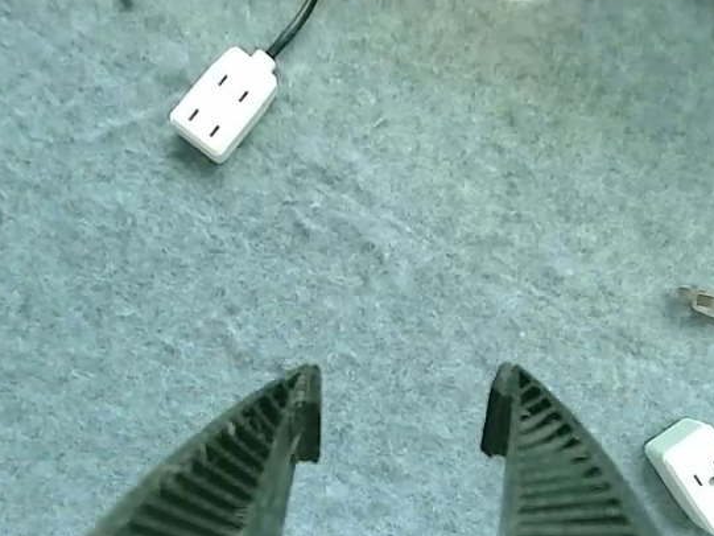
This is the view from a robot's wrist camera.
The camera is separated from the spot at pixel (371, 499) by 287 millimeters.
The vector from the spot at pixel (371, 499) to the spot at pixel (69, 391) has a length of 152 millimeters.
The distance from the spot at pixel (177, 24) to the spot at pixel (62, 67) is 60 millimeters.
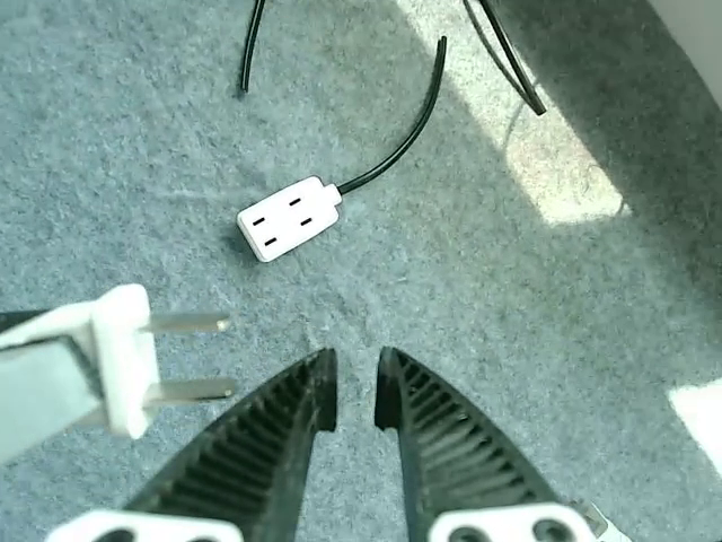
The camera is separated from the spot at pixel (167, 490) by 81 millimeters.
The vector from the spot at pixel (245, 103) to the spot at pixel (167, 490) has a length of 246 millimeters.
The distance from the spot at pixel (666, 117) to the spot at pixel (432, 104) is 171 millimeters.
